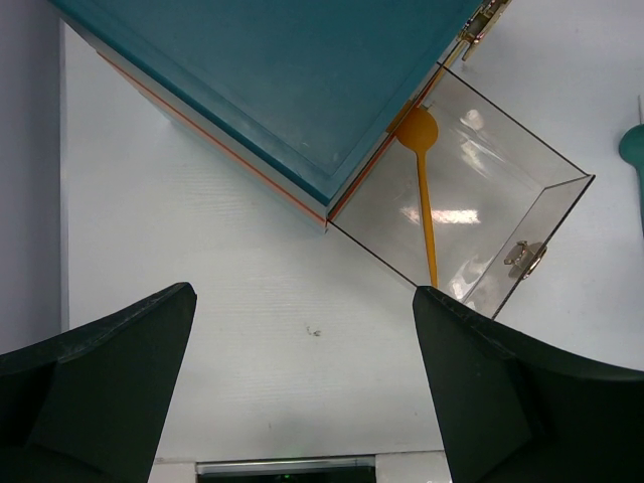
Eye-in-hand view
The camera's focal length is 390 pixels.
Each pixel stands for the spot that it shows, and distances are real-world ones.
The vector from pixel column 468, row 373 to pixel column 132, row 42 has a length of 9.5 in.
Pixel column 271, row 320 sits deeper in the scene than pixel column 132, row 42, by 8.9 in.
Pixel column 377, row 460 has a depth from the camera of 17.2 in.
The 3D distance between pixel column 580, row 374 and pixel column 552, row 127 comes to 19.0 in.
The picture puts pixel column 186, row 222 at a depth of 18.0 in.
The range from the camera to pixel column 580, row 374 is 2.6 in.
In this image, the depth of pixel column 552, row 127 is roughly 18.0 in.
